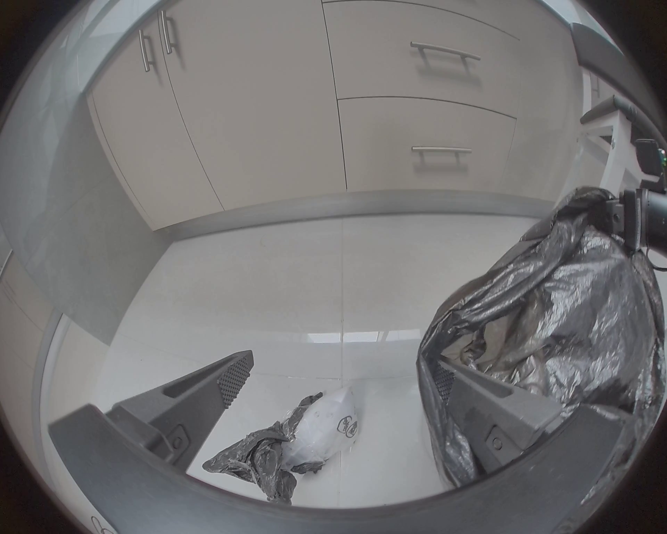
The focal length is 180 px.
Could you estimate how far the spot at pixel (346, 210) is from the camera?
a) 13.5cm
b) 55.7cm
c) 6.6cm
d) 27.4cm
b
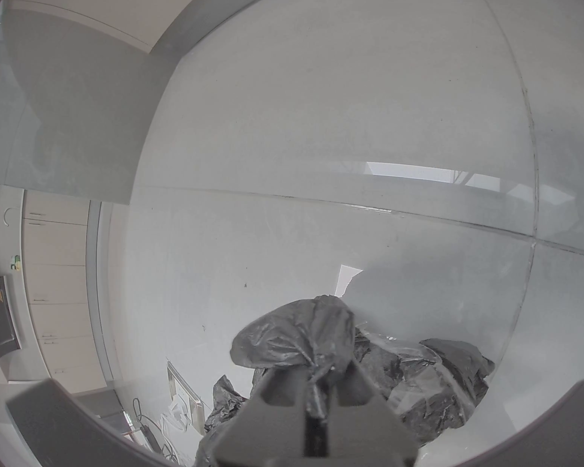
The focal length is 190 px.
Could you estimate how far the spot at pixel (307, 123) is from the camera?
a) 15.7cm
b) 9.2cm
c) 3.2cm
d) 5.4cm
a
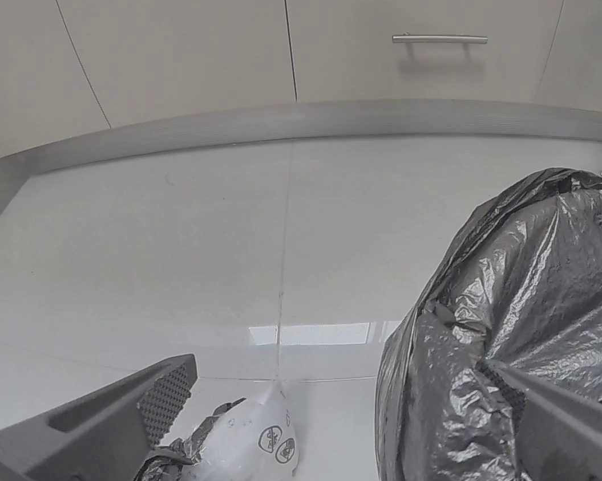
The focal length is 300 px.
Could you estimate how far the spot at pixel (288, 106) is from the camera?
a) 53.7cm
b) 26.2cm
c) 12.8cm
a
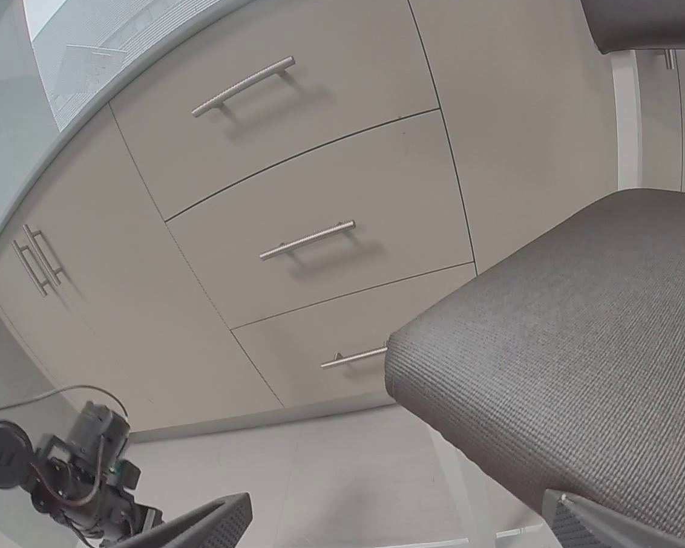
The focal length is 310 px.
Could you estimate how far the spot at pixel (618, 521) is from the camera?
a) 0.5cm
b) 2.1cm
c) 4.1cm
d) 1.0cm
c
